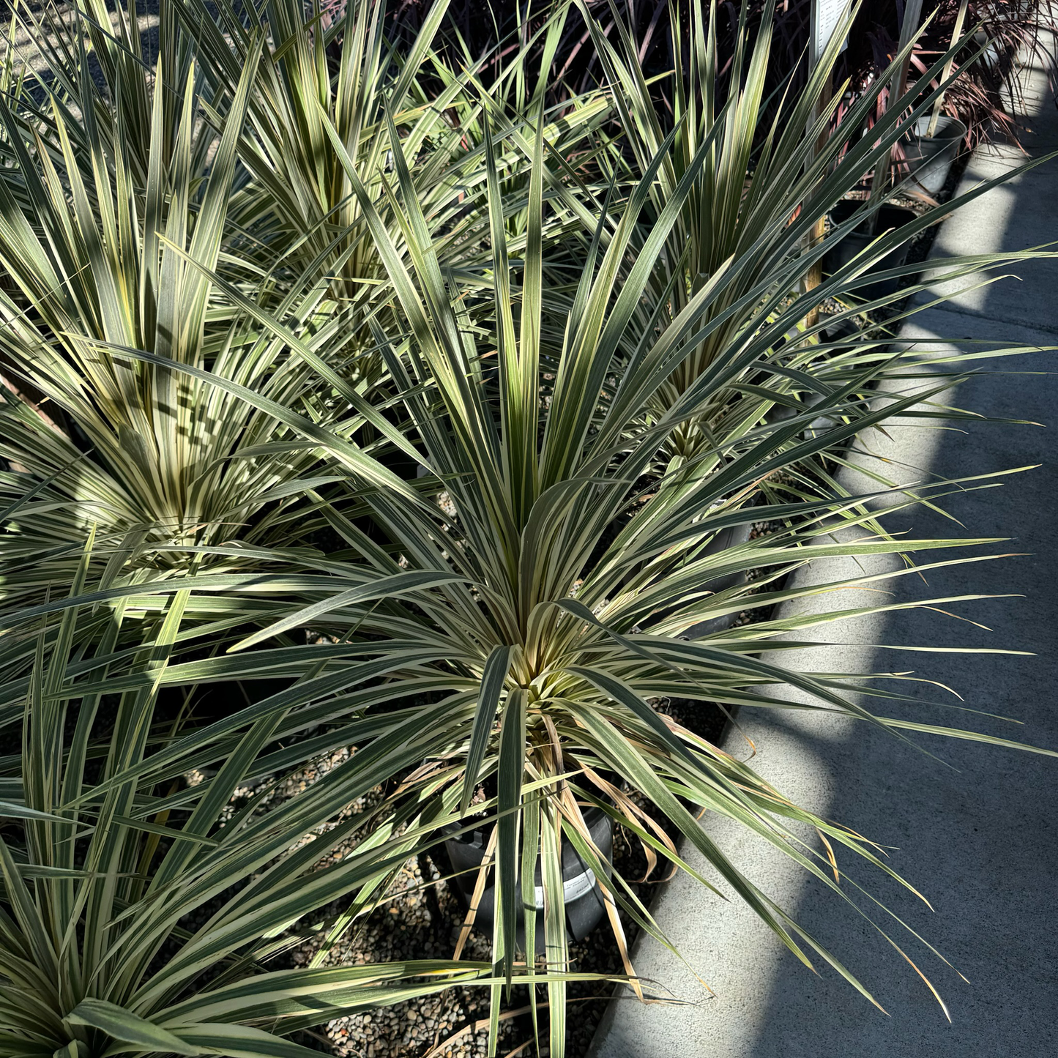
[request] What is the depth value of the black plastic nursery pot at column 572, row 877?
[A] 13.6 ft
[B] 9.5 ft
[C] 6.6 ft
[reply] C
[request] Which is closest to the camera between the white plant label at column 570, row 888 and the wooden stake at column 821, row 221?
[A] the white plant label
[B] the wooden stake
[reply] A
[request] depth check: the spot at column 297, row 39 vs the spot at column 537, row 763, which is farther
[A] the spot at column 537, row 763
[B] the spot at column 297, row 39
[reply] B
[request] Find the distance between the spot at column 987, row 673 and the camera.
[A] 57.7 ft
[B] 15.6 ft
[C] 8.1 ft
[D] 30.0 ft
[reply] C
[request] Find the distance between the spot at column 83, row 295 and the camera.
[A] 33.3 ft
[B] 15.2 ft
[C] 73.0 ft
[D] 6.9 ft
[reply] D
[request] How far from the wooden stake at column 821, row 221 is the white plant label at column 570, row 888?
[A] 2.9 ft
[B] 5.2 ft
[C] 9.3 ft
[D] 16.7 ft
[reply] B
